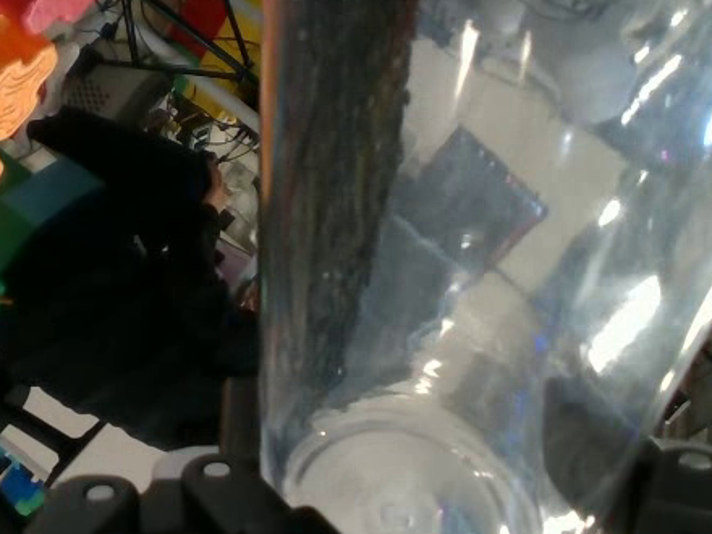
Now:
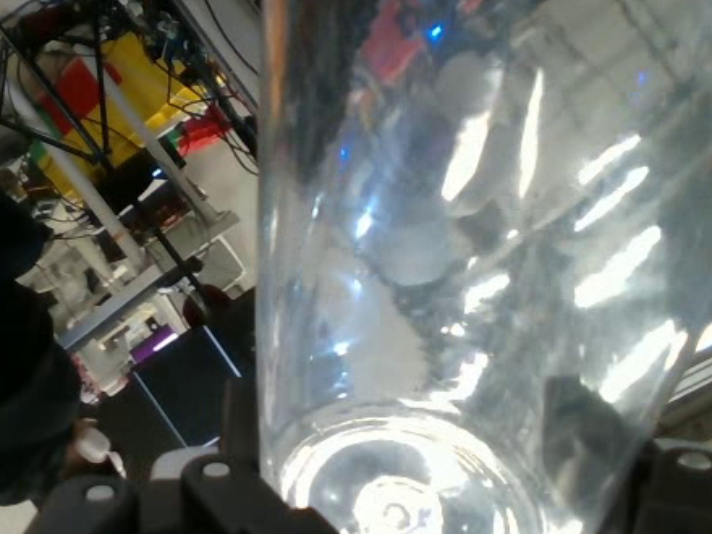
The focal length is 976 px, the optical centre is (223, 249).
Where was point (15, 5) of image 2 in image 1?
out of view
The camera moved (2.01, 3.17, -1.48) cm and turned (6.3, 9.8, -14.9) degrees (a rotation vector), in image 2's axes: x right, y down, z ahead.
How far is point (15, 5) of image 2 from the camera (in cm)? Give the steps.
In image 1: out of view, so can't triangulate
Estimated depth ~ 215.6 cm
